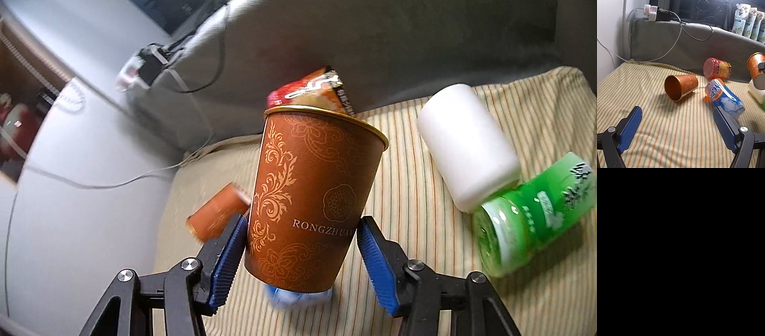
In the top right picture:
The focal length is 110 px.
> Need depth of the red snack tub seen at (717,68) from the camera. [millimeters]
384 mm.
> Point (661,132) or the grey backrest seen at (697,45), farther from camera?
The grey backrest seen at (697,45).
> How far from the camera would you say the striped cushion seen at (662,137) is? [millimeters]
204 mm.
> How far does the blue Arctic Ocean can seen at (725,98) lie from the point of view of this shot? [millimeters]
253 mm.
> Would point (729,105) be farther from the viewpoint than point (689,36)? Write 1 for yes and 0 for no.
0
